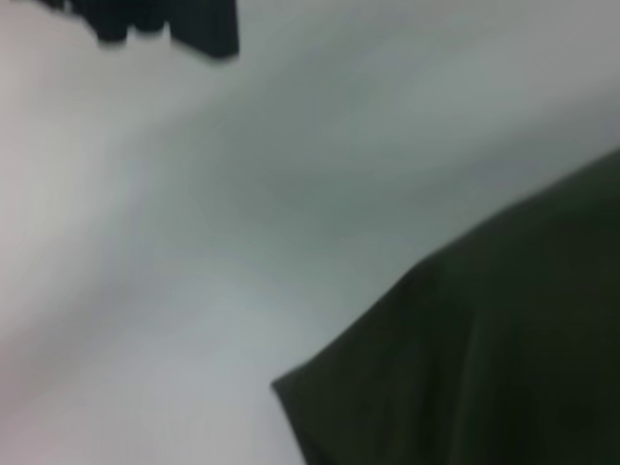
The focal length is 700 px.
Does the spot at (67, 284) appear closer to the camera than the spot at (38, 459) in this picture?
no

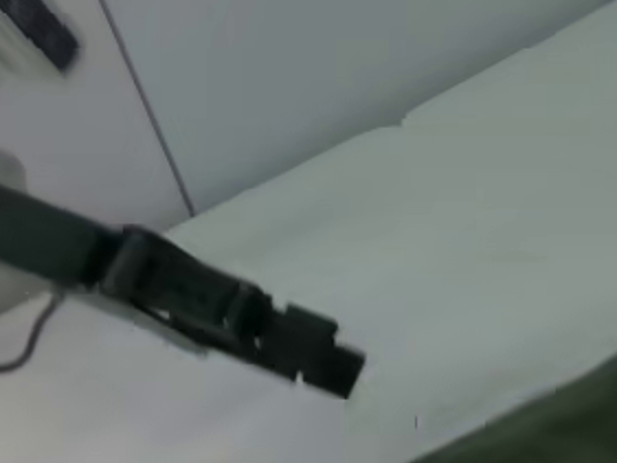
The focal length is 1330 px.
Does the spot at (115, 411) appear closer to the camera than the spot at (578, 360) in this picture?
no

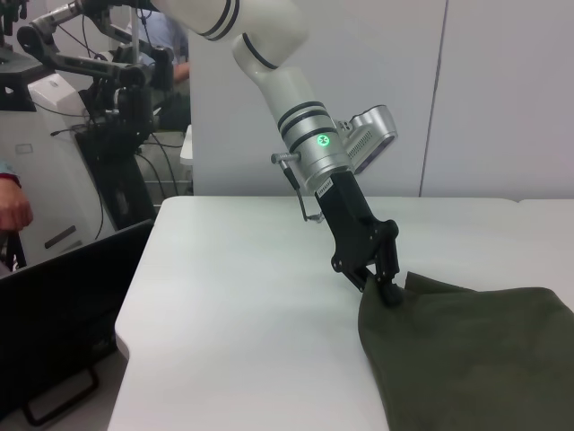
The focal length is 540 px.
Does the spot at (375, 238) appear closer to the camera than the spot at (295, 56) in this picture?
yes

